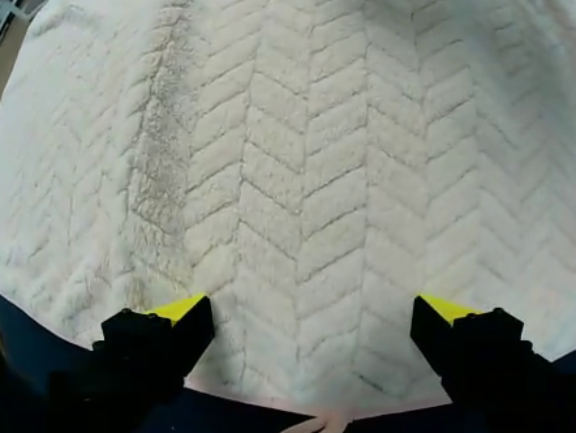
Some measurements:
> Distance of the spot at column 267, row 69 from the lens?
About 10.8 cm.
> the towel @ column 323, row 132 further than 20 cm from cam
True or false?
False.
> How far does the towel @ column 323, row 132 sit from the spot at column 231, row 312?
About 8.2 cm.
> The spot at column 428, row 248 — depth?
About 9.9 cm.
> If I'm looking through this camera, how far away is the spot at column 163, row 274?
About 11.0 cm.
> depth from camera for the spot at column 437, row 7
About 9.8 cm.
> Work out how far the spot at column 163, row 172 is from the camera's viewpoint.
About 11.1 cm.
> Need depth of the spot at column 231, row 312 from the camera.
About 10.8 cm.
